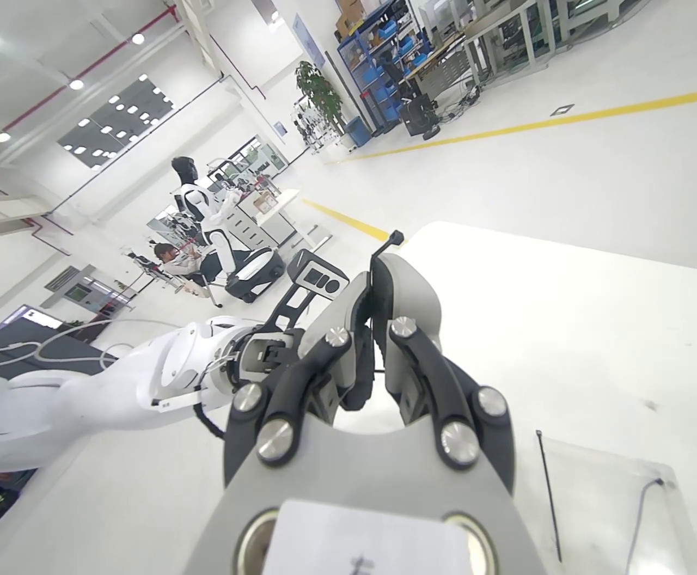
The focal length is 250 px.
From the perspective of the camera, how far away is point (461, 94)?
135.87 inches

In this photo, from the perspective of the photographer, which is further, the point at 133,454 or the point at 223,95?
the point at 223,95

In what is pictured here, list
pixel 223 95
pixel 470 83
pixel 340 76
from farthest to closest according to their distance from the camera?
pixel 223 95 → pixel 340 76 → pixel 470 83

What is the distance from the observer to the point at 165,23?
4630mm

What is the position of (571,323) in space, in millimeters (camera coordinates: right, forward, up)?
(275, 330, -74)

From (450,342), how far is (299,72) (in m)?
6.082

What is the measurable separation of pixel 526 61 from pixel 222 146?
230.47 inches

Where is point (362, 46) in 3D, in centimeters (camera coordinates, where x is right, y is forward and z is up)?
(-10.3, 377.0, 346.3)

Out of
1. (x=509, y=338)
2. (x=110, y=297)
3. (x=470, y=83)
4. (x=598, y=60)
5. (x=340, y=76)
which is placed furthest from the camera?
(x=110, y=297)

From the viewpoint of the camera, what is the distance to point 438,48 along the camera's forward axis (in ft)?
10.663

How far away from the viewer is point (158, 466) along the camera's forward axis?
6.122ft

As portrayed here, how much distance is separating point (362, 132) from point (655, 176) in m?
4.722

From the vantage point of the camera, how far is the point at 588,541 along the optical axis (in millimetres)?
206

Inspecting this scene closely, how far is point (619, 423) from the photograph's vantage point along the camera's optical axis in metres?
0.245

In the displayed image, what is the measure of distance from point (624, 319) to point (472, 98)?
3.877 metres

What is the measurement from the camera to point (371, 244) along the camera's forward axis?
2.241 meters

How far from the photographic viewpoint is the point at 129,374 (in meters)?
0.293

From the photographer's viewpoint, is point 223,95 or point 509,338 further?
point 223,95

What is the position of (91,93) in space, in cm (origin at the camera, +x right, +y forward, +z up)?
(-507.7, 439.0, 321.2)

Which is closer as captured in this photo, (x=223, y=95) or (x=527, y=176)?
(x=527, y=176)

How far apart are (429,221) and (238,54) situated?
6036 mm

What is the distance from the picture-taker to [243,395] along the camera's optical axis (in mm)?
70

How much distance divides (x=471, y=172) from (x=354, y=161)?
3057 mm
